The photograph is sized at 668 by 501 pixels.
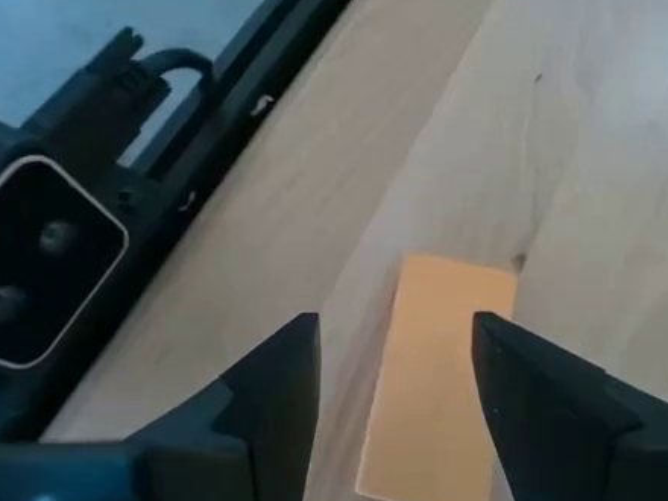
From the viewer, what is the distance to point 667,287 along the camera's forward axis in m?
0.139

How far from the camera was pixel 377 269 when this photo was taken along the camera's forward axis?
0.483 feet

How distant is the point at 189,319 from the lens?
0.478 feet

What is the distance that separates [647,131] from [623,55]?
0.033 m

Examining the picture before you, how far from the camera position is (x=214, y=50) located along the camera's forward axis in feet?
0.586

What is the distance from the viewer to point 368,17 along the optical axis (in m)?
0.187

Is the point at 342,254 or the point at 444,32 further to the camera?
the point at 444,32

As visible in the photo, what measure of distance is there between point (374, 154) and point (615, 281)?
0.084 meters

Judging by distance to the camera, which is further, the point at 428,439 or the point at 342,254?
the point at 342,254

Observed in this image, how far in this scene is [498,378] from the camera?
0.097 meters

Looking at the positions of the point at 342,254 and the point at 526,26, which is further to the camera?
the point at 526,26

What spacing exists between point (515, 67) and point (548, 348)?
125mm

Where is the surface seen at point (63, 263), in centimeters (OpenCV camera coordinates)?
(-6.6, 0.3, 12.1)

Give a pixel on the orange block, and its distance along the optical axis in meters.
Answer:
(434, 380), 0.121 meters

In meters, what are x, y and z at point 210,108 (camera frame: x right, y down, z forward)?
(-0.042, -0.048, 0.168)

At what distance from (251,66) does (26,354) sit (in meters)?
0.115

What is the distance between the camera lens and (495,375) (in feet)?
0.325

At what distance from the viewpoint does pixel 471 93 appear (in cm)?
17.0
